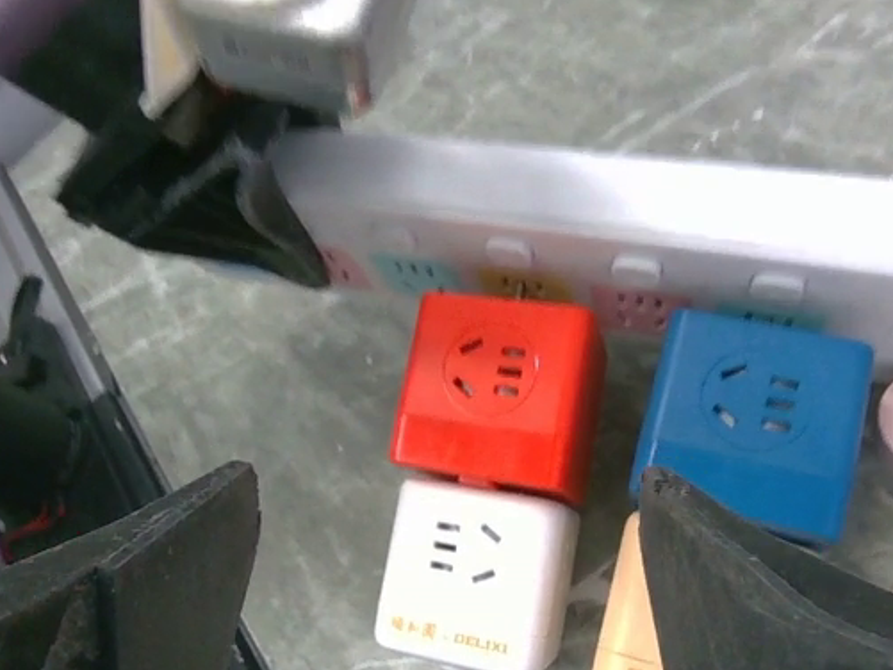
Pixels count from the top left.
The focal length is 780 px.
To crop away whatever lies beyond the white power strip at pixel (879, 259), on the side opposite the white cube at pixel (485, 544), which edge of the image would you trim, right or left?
right
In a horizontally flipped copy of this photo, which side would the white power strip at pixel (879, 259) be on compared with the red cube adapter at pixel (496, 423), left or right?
left
